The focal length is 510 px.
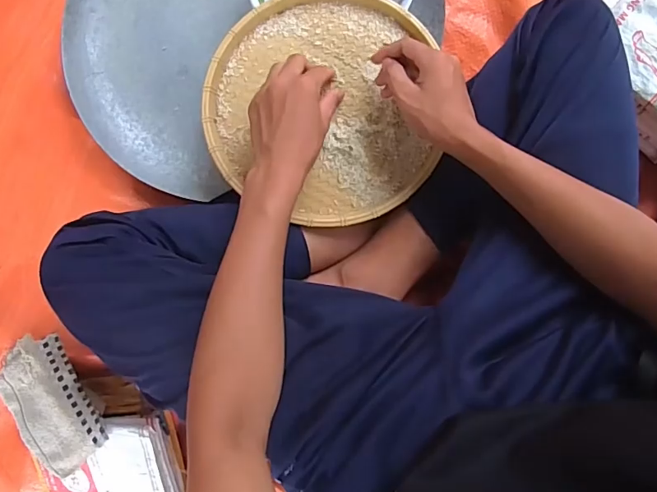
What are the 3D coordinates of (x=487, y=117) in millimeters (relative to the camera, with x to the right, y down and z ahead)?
(168, -139, 512)

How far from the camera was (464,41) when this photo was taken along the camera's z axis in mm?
606

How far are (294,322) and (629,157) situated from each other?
0.365 meters

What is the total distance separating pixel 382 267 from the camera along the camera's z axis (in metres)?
0.549

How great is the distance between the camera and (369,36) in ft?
1.759

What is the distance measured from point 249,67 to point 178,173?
0.527ft

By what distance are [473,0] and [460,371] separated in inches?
19.51

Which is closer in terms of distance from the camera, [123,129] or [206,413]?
[206,413]

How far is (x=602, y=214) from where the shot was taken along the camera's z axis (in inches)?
14.24

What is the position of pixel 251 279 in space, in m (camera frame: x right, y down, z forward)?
(-0.065, 0.028, 0.419)

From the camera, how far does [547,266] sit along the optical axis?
0.417 m

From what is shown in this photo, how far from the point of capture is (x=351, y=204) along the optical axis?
550 millimetres

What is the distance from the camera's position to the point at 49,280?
46.5 centimetres

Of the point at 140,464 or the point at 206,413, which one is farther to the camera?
the point at 140,464

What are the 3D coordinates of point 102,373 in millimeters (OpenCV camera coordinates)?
(-303, 166, 610)

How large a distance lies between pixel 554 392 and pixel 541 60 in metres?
0.329

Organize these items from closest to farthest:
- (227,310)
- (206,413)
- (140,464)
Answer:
(206,413)
(227,310)
(140,464)

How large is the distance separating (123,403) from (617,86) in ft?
2.321

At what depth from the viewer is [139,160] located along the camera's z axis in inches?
23.45

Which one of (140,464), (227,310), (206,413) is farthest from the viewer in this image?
(140,464)

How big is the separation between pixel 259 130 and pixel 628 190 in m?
0.365

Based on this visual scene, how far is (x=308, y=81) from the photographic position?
0.462 meters
